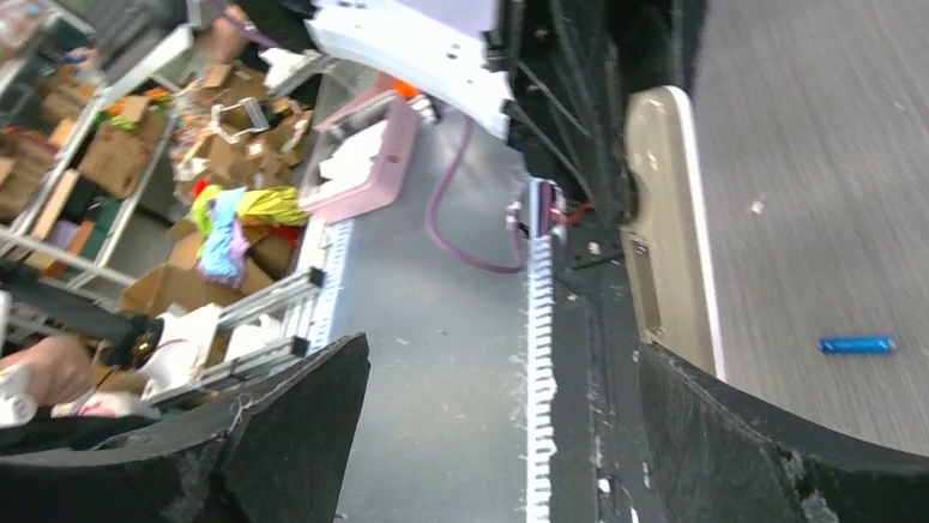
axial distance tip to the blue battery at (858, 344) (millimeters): 112
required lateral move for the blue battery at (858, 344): right
